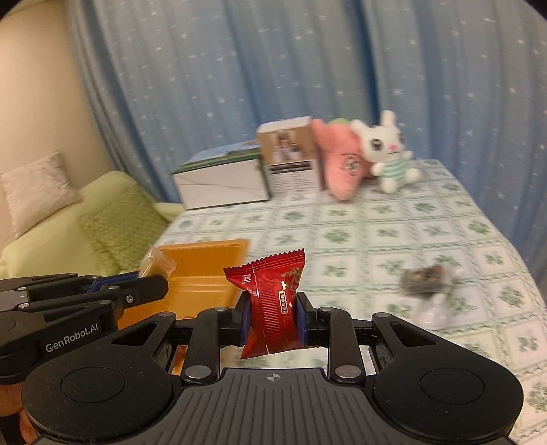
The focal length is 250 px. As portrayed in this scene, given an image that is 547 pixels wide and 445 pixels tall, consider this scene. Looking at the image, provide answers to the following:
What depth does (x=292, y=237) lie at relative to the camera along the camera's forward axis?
0.527 metres

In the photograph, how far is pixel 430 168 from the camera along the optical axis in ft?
2.073

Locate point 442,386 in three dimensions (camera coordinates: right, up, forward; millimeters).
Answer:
(42, -36, 44)

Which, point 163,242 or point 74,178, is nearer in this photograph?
point 163,242

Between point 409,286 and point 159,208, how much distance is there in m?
1.329

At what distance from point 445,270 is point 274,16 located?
874 millimetres

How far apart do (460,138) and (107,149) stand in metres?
1.880

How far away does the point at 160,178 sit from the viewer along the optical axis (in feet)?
4.509

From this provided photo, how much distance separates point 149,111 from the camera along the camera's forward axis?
1.119 meters

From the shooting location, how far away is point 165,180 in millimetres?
1370

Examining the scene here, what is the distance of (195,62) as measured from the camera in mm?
815

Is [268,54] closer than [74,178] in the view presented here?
Yes

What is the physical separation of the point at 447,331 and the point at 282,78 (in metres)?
0.855

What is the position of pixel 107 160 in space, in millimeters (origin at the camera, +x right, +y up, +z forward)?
(-1118, 523, 1425)

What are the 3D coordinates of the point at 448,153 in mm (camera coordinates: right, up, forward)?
(585, 277, 676)

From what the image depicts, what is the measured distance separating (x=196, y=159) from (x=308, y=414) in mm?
796

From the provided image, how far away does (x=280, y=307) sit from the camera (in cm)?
12.9

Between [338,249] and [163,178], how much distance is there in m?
1.234

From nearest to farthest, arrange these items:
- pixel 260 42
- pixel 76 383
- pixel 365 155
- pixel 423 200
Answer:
pixel 76 383, pixel 423 200, pixel 365 155, pixel 260 42

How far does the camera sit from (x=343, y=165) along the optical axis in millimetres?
591

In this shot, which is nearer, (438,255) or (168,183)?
(438,255)

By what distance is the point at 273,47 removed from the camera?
0.693 m

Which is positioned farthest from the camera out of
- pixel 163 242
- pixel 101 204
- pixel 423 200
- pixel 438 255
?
pixel 101 204
